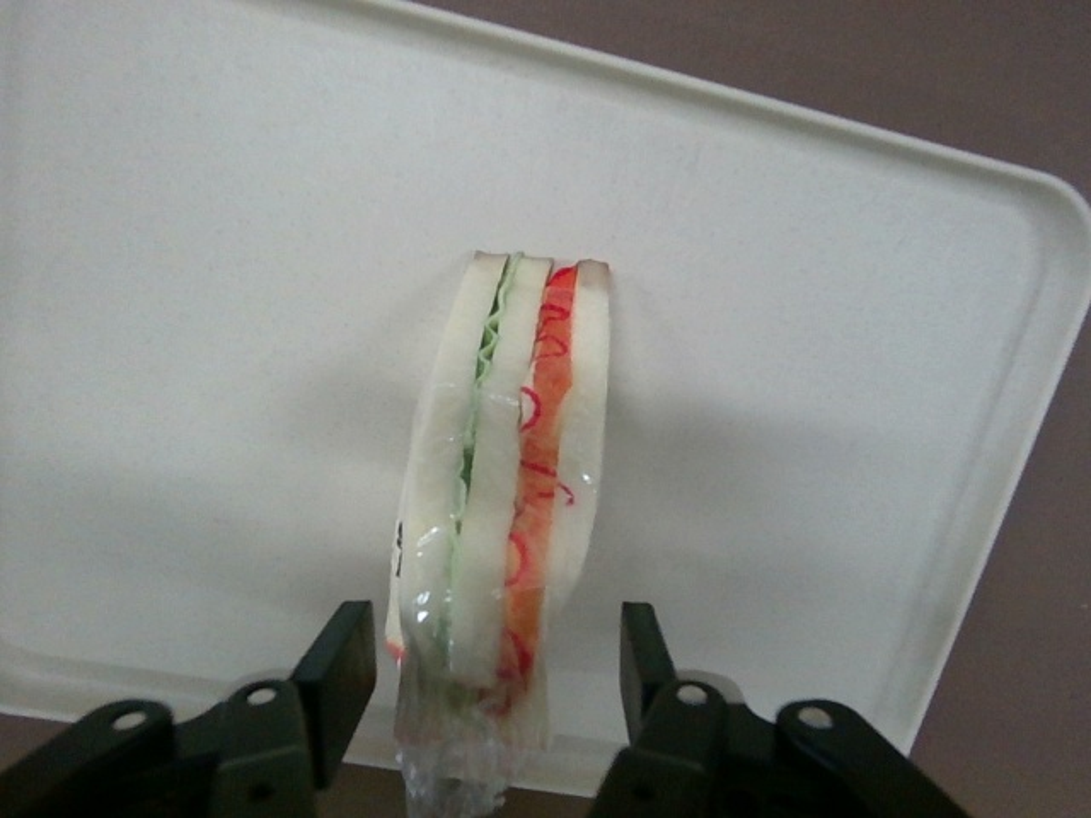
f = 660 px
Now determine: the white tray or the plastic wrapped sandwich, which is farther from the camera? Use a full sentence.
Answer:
Of the two, the white tray and the plastic wrapped sandwich, the farther is the white tray.
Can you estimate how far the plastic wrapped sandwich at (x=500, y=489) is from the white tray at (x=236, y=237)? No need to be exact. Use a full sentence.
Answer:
Measured point to point, the white tray at (x=236, y=237) and the plastic wrapped sandwich at (x=500, y=489) are 134 millimeters apart.
